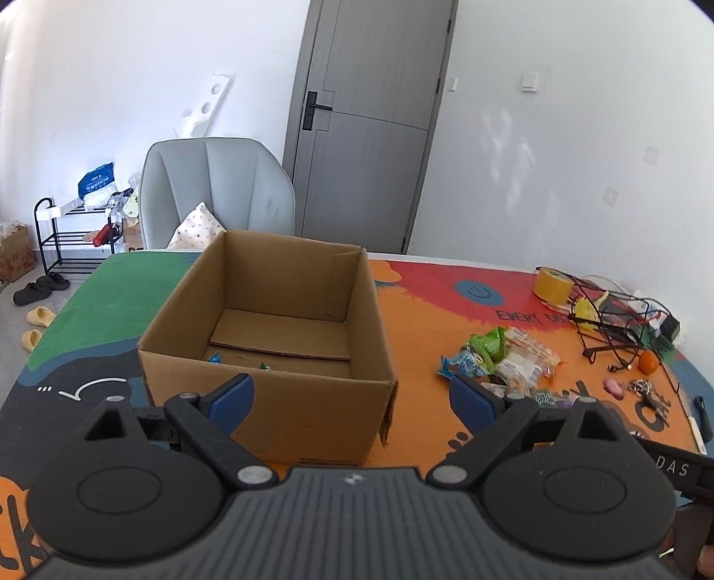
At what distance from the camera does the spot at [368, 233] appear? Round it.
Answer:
Approx. 81 inches
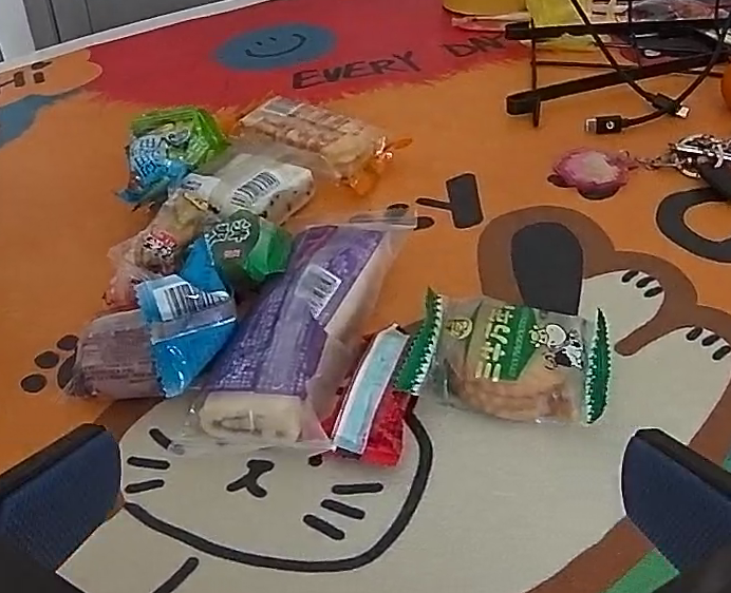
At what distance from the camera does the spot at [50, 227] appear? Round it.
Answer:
Approx. 16 inches
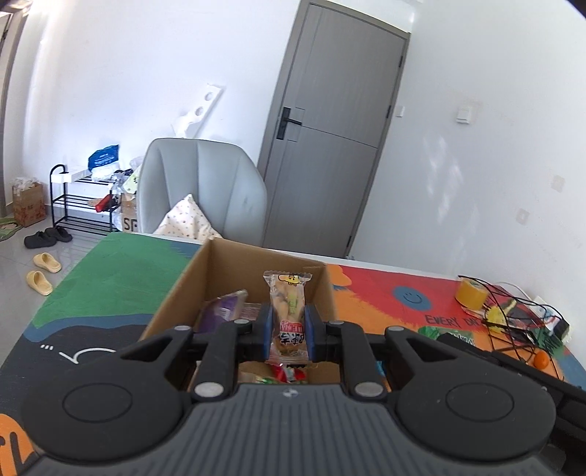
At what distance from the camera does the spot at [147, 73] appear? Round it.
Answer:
Approx. 55 inches
